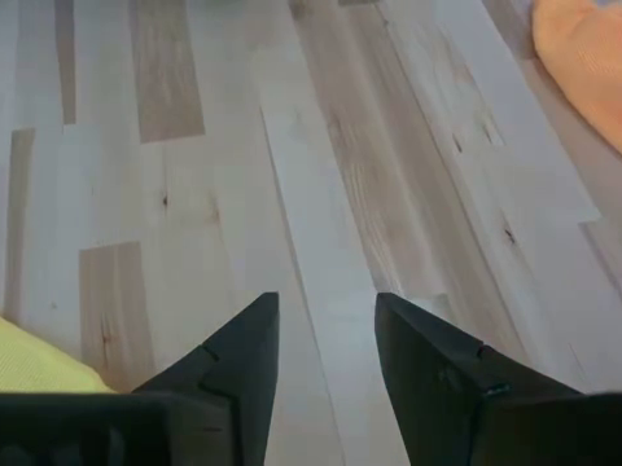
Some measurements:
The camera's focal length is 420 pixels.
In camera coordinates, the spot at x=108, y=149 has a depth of 28.6 cm.
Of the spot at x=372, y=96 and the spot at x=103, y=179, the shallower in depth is the spot at x=103, y=179.
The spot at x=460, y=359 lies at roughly 7.0 cm from the camera.
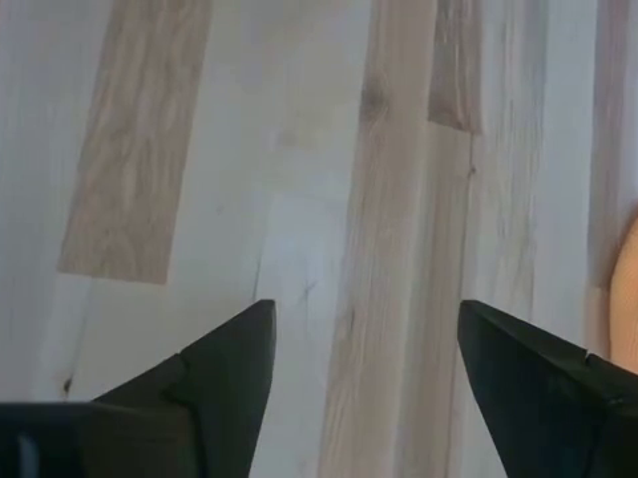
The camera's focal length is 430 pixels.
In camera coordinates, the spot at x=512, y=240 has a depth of 27.0 cm.
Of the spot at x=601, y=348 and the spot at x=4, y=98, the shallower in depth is the spot at x=4, y=98.
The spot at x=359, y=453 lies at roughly 22.8 cm from the camera.
